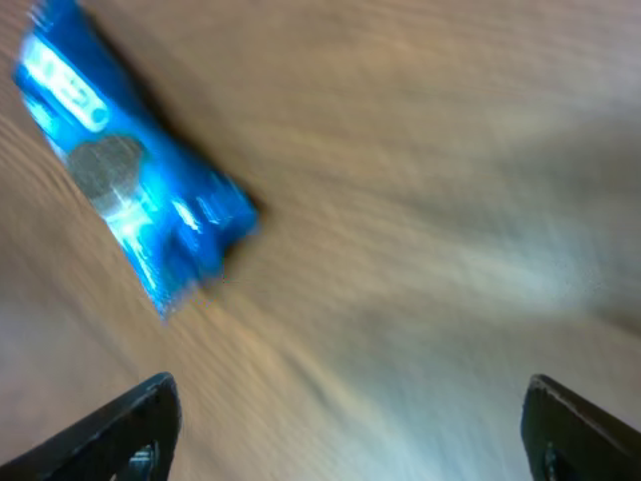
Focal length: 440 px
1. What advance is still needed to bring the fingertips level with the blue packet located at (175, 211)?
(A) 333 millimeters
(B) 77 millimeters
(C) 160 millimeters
B
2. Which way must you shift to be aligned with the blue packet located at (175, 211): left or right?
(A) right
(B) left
B
